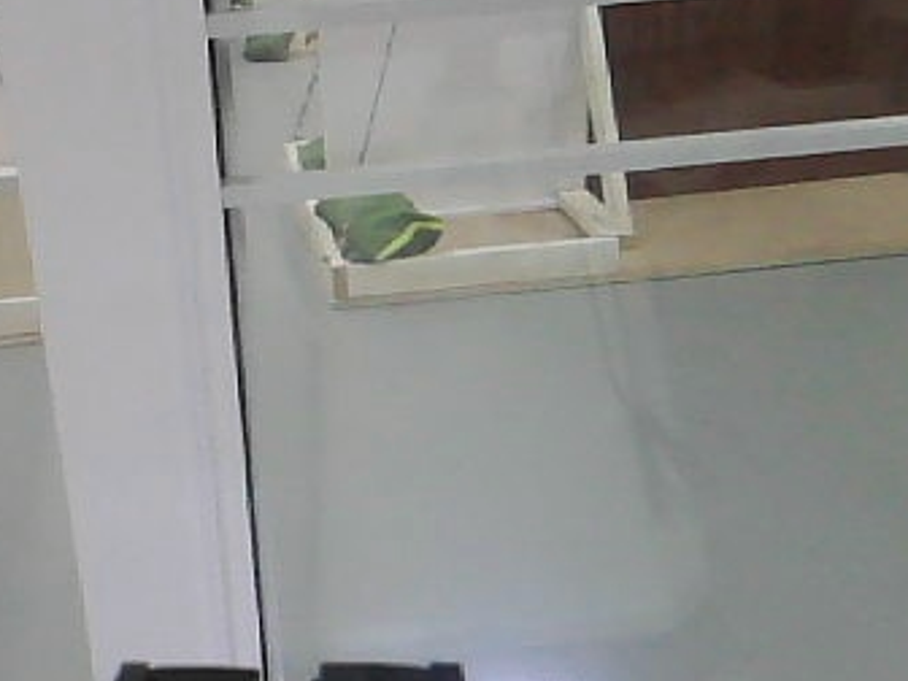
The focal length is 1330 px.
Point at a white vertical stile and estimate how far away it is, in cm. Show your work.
Position in the image: (125, 290)
Edges: (33, 260), (220, 231)
Apparent size = sqrt((220 - 33)^2 + (260 - 231)^2) = 189 px
True size ≈ 7.7 cm
Distance from the camera = focal length * true size / apparent size = 1330 * 7.7 / 189 = 54.2 cm
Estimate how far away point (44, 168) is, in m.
0.524
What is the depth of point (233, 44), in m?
0.522
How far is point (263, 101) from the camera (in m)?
0.535
